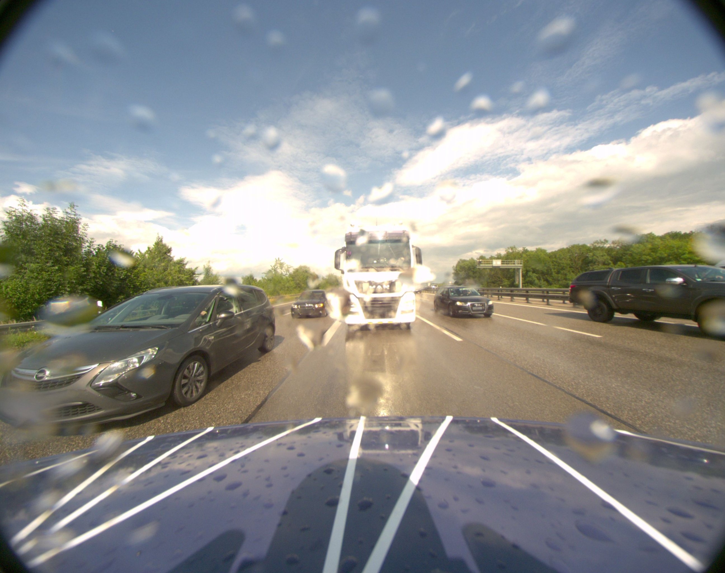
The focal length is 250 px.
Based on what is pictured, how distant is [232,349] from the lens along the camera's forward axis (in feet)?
14.4

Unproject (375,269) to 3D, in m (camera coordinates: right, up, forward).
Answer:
(0.47, 0.86, 10.65)

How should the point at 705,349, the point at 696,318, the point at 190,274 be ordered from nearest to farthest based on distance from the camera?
the point at 705,349 < the point at 696,318 < the point at 190,274

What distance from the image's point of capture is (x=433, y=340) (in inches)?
292

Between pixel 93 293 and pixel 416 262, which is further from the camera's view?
pixel 93 293

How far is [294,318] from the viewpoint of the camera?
12828mm

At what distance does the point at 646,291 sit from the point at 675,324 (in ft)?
3.81

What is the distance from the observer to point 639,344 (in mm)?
6270

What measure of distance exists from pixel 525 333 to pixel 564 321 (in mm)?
3400

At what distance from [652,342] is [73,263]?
2189 cm

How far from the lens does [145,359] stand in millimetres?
2951

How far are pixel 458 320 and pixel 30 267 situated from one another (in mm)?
18495

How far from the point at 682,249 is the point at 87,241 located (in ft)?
203

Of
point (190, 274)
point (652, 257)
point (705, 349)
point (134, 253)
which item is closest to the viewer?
point (705, 349)

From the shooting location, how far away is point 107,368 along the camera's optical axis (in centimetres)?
277

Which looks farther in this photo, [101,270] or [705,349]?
[101,270]

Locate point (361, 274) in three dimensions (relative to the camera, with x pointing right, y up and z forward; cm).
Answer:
(-7, 47, 829)

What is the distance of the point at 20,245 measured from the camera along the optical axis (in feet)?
35.7

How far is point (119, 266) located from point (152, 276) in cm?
410

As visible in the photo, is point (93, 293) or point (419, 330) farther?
point (93, 293)

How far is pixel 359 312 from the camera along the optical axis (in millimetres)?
8286

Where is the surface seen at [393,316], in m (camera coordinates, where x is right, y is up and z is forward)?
(0.99, -0.91, 8.46)

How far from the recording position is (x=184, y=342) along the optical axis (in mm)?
3468
